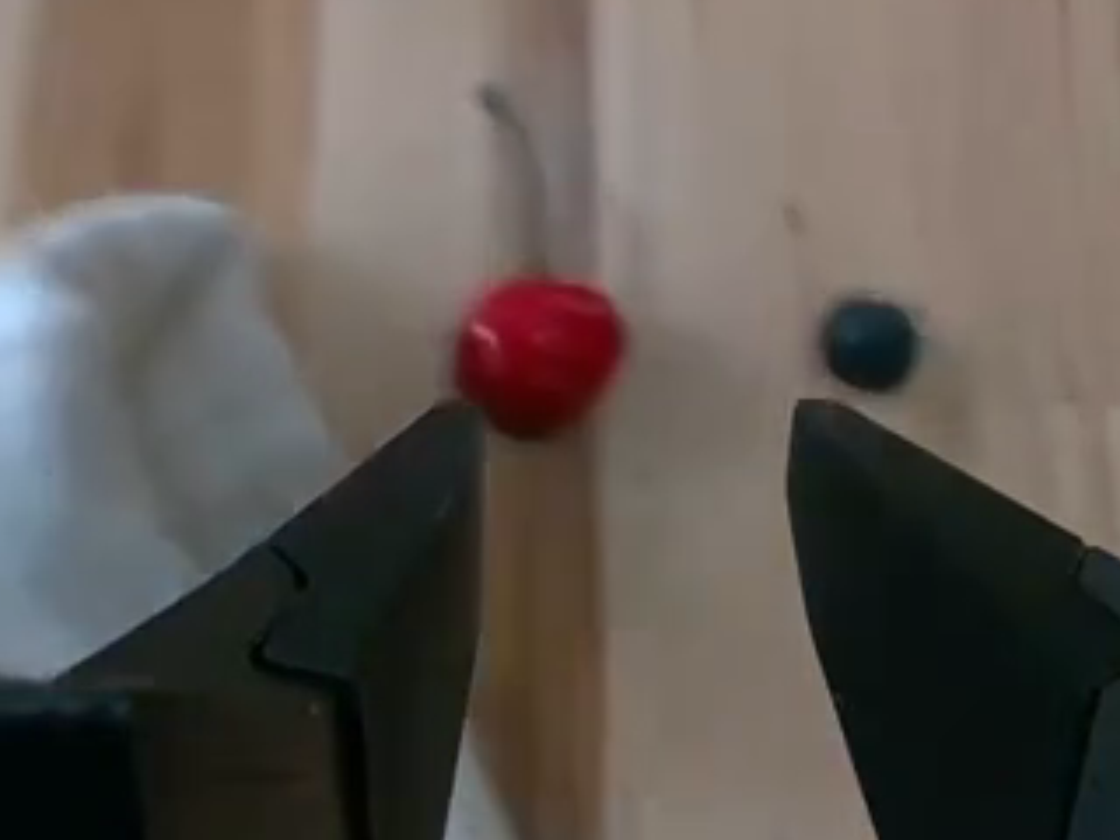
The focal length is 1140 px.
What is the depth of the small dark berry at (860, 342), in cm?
15.8
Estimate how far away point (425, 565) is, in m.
0.074
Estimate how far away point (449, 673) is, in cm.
8.6
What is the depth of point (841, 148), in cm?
17.8
